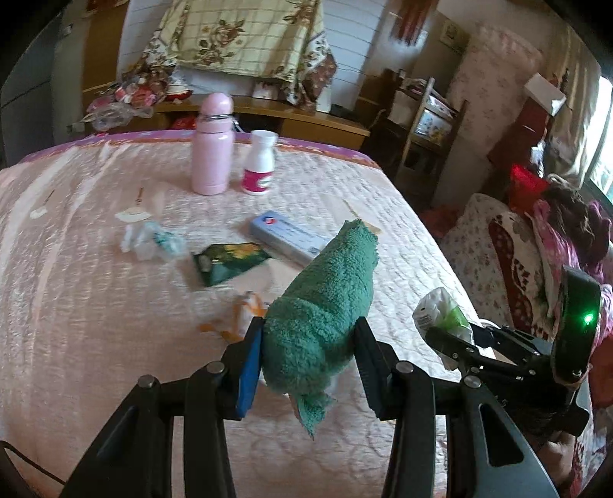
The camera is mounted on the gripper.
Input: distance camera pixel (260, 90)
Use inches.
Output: Estimated at 51.5 inches.
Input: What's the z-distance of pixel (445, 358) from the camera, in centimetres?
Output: The depth is 16.1 centimetres.
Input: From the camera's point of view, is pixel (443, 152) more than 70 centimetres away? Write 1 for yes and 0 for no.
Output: 1
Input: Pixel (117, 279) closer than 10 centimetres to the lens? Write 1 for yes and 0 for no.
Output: 0
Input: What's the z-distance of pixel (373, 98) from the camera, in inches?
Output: The depth is 56.8 inches.
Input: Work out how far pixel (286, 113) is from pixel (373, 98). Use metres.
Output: Roughly 0.727 metres.
